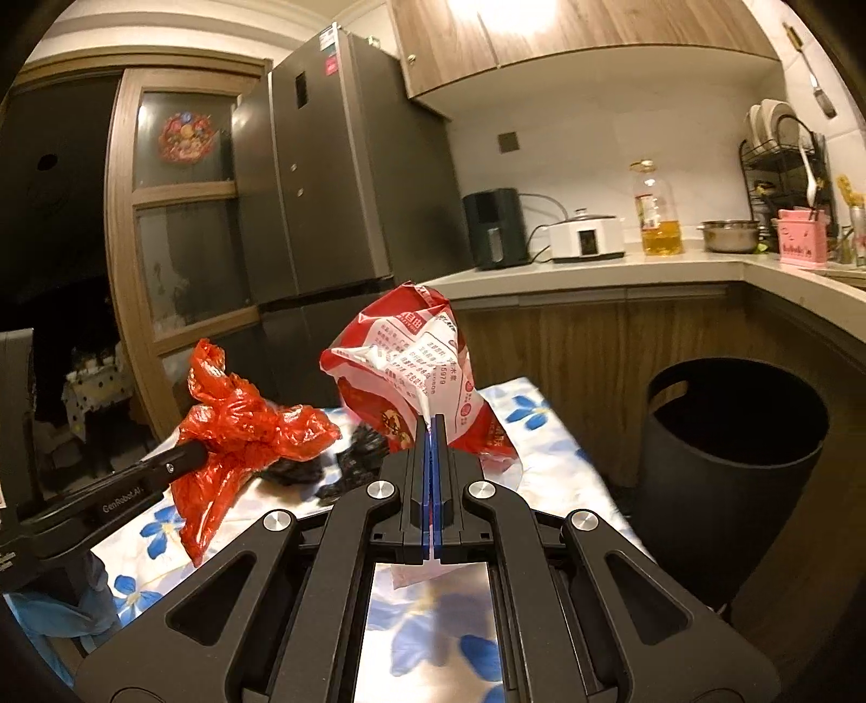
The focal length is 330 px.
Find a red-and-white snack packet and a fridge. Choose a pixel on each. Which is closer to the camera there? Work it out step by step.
Red-and-white snack packet: at (398, 364), depth ≈ 15.4 cm
Fridge: at (350, 206), depth ≈ 88.0 cm
Compare the depths: 15.4 < 88.0
Answer: red-and-white snack packet
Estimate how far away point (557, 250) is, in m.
1.021
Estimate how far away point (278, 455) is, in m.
0.194
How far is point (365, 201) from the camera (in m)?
0.863
